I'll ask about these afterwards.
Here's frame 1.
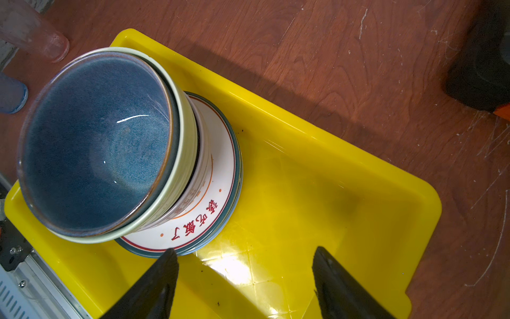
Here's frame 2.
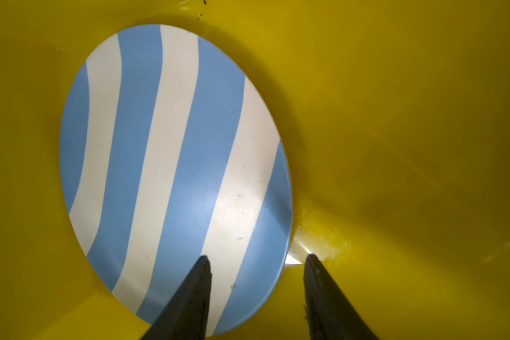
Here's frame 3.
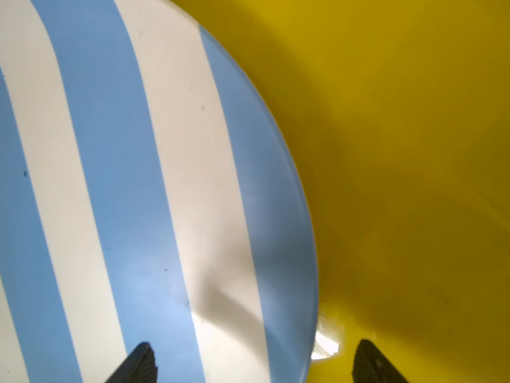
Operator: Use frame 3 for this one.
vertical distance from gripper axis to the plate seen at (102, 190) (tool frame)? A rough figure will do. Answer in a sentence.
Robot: Looking through the wrist camera, the vertical separation between the gripper's forward line and the plate seen at (102, 190) is 4 centimetres up.
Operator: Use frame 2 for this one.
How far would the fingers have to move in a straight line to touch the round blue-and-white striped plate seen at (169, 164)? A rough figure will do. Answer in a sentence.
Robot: The distance from the fingertips to the round blue-and-white striped plate seen at (169, 164) is 9 centimetres.
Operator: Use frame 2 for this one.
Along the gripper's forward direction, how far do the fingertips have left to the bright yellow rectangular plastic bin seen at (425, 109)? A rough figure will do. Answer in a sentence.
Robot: The forward distance from the fingertips along the tool axis to the bright yellow rectangular plastic bin seen at (425, 109) is 3 centimetres.
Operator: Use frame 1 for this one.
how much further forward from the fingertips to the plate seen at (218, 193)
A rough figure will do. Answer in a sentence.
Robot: The approach-axis offset between the TCP and the plate seen at (218, 193) is 12 centimetres.
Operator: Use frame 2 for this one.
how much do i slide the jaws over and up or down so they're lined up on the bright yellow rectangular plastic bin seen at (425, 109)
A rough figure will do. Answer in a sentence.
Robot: The in-plane displacement between the gripper axis and the bright yellow rectangular plastic bin seen at (425, 109) amounts to 8 centimetres right and 6 centimetres up.
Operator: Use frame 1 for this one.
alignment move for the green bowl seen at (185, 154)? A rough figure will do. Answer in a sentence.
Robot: To line the gripper up with the green bowl seen at (185, 154), it should move 5 centimetres left and 2 centimetres up.
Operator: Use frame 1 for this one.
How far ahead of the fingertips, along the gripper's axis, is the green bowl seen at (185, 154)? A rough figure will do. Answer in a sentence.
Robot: The remaining forward travel before the fingers are even with the green bowl seen at (185, 154) is 7 centimetres.
